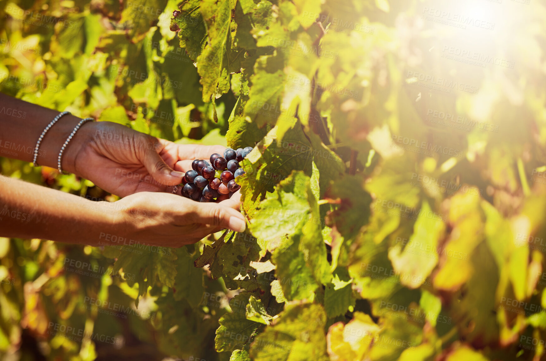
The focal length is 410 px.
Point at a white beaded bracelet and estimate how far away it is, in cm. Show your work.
Position in the image: (43, 135)
Opposite edges: (32, 164), (62, 111)
Span in pixels = sqrt((62 - 32)^2 + (164 - 111)^2) = 61 px
True span: about 6.9 cm
Depth = focal length * true span / span in pixels = 410 * 6.9 / 61 = 46.4 cm
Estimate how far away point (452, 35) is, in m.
0.22
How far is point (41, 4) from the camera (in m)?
0.51
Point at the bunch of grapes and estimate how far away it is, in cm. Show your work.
Position in the image: (214, 176)
Opposite edges: (183, 195), (251, 149)
Span in pixels = sqrt((251 - 183)^2 + (195 - 149)^2) = 82 px
True span: about 7.6 cm
Depth = focal length * true span / span in pixels = 410 * 7.6 / 82 = 38.0 cm
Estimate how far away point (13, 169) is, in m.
0.58
